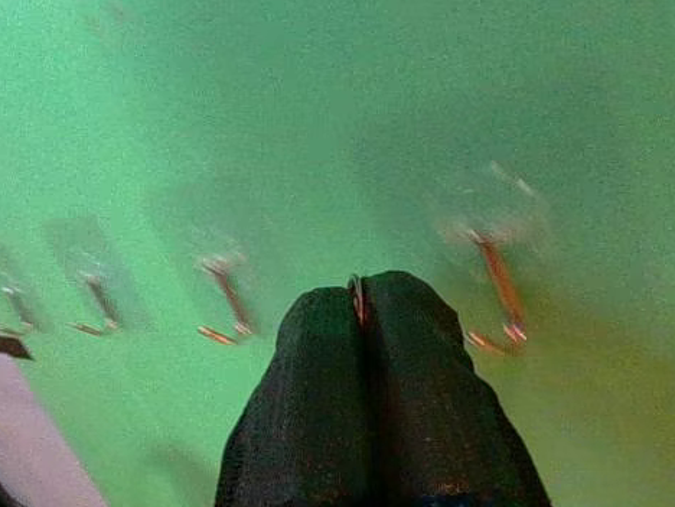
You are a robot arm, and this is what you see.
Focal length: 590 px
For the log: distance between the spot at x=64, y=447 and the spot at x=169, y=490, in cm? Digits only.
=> 16.0
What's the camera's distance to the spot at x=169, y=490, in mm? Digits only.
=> 325
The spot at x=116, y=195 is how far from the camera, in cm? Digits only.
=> 19.2
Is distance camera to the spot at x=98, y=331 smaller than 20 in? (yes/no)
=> yes
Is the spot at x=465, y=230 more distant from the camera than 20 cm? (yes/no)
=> no
